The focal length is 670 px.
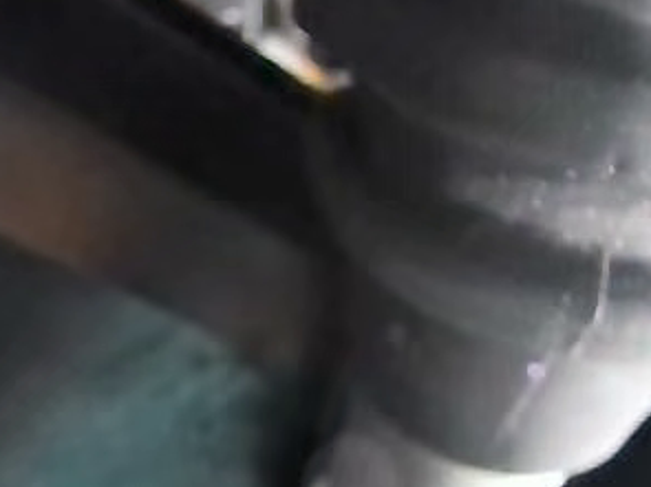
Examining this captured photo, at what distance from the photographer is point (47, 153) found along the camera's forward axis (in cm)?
8.3

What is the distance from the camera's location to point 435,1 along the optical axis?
0.07m

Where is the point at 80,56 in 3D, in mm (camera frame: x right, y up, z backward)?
(-28, 21, -75)

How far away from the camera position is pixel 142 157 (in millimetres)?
80

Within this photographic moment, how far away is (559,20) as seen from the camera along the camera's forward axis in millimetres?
63

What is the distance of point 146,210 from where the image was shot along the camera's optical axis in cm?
8.4

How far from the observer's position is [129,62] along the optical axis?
0.07 meters

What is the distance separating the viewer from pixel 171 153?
0.08 metres

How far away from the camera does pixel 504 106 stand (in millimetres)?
65

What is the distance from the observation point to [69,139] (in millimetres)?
80
